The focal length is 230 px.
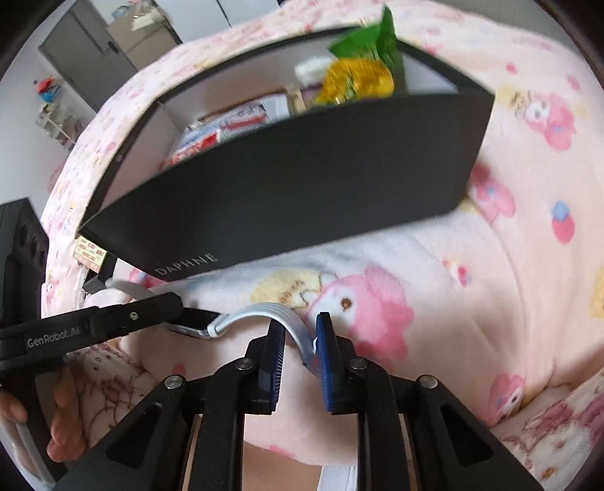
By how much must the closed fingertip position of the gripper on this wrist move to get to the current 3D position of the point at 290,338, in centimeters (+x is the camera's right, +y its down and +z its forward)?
(-0.6, 1.1, 0.2)

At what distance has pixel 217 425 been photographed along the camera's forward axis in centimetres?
5.0

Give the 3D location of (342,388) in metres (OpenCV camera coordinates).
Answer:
(0.015, 0.045, 0.070)

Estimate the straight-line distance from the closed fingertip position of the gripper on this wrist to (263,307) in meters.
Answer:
0.02

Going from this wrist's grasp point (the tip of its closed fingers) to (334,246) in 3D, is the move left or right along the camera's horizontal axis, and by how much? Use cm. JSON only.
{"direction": "right", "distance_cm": 2.3}

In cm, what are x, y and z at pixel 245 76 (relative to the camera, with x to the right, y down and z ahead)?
(-7.0, -23.7, 23.1)

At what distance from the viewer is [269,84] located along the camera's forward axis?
0.25 metres

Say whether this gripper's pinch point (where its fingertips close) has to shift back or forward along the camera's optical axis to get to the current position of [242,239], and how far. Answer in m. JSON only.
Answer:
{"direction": "forward", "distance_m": 0.023}

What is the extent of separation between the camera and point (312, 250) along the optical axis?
0.532ft

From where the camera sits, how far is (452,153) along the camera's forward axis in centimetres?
10.2

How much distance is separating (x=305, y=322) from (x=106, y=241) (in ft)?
0.54

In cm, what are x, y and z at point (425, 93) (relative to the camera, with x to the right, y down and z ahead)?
(5.8, -7.6, 7.5)

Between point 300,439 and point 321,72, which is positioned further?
point 321,72

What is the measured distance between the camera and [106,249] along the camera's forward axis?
5.77 inches

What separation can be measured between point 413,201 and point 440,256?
0.131ft

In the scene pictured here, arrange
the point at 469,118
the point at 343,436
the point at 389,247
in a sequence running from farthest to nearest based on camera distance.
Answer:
the point at 389,247
the point at 343,436
the point at 469,118

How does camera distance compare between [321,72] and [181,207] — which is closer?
[181,207]

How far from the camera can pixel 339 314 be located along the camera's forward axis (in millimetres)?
130

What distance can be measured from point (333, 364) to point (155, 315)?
11.9 cm

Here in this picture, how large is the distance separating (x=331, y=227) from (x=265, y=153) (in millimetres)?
67

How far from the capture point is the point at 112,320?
0.324 feet

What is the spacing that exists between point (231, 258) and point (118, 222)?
0.09m

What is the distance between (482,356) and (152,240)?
0.23 metres

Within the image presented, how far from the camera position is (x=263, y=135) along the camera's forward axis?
0.09 meters

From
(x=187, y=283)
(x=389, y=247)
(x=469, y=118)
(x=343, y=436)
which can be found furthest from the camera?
(x=187, y=283)

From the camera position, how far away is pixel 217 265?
175 mm

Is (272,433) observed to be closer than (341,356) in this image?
No
